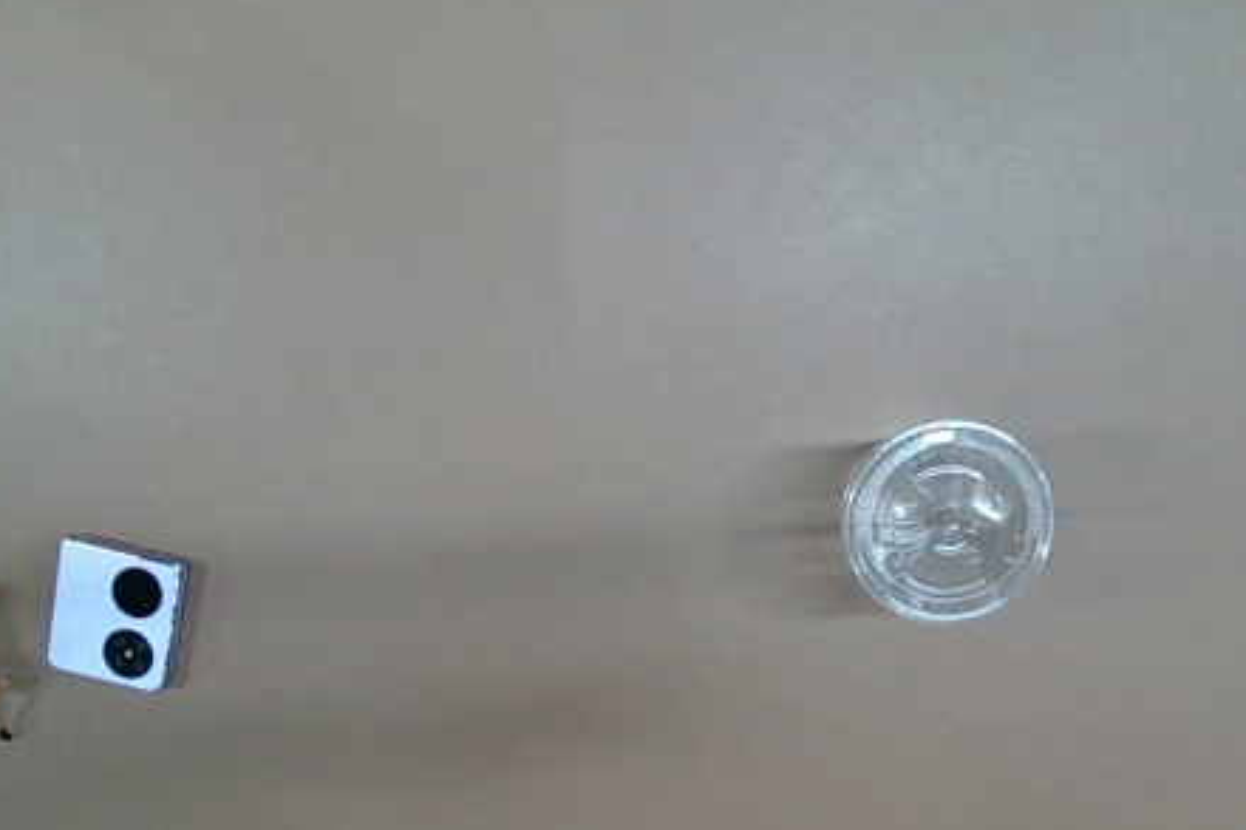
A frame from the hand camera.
Prompt: For a two-finger grasp, how wide is the phone?
Response: About 7.8 centimetres, judging by the image.

Prompt: Camera distance of the phone?
Response: The camera is 66.4 centimetres from the phone.

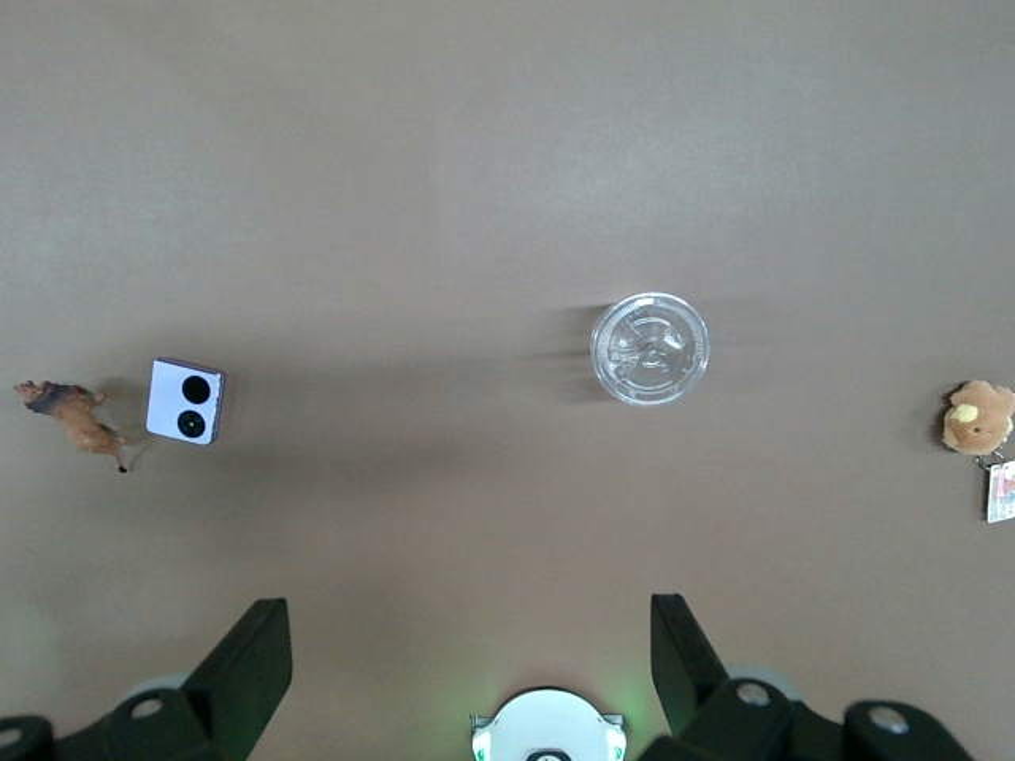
Prompt: Camera distance of the phone?
Response: The camera is 66.5 centimetres from the phone.

